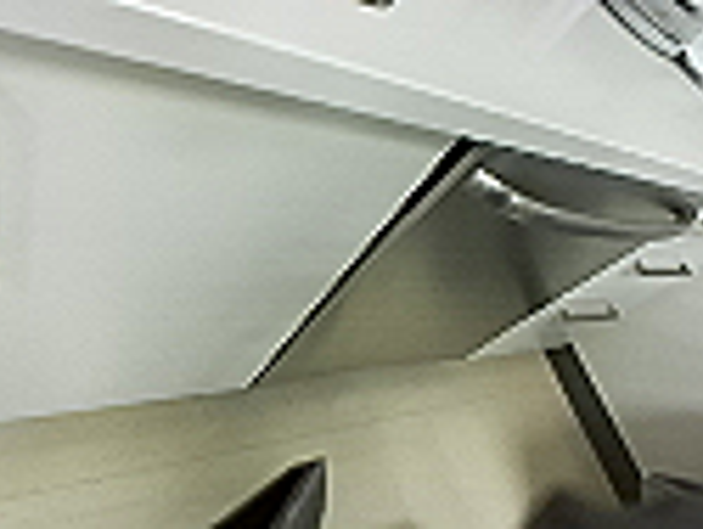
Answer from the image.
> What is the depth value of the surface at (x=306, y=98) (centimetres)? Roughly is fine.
46
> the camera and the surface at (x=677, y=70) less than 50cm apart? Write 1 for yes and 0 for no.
0
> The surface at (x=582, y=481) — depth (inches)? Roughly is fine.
58
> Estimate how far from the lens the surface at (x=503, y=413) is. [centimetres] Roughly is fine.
149
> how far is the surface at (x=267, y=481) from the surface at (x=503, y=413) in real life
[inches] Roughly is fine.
30
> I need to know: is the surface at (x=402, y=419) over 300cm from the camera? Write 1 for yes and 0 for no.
0
